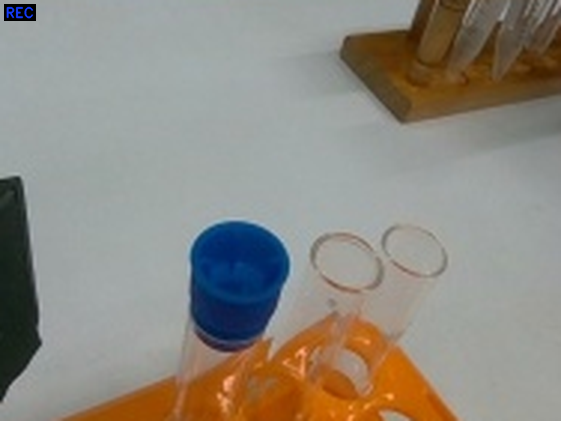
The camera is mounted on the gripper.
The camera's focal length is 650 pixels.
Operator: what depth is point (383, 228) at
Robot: 293 mm
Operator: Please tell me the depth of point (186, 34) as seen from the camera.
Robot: 371 mm
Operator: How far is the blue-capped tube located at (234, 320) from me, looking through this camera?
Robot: 106 mm
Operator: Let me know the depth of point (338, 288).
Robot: 121 mm
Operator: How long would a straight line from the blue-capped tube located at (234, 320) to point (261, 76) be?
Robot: 267 mm
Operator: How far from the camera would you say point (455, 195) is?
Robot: 321 mm
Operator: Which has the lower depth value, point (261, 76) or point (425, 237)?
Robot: point (425, 237)
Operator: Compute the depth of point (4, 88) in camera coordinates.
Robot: 303 mm
